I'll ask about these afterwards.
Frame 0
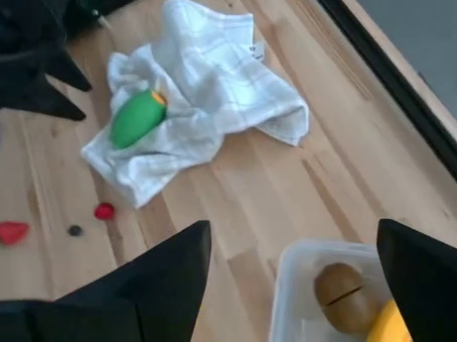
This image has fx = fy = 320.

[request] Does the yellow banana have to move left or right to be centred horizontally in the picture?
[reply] left
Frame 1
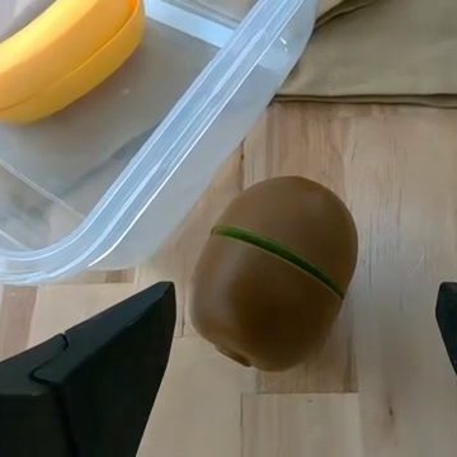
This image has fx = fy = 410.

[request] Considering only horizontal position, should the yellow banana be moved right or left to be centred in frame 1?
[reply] right
